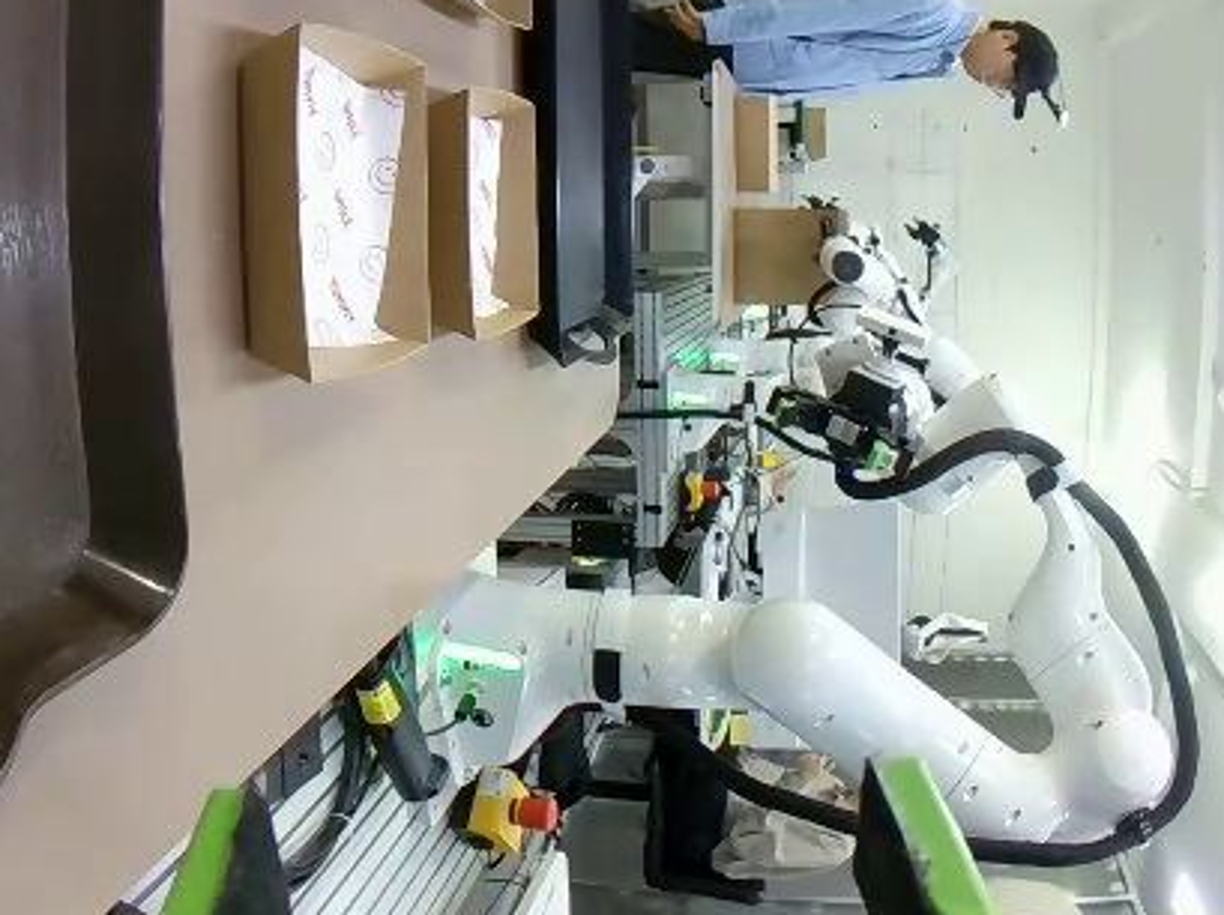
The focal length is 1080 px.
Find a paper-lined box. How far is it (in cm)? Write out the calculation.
Pixel: (336, 291)
Edges: (332, 27), (337, 377)
Size in pixels = √((337 - 332)² + (377 - 27)²) = 350 px
Actual size ≈ 15.7 cm
Depth = focal length × actual size / size in pixels = 1080 × 15.7 / 350 = 48.4 cm
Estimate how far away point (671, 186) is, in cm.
269.7
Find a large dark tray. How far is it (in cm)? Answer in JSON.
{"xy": [576, 58], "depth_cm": 85.6}
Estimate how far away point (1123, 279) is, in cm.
441.0
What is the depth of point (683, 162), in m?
2.641
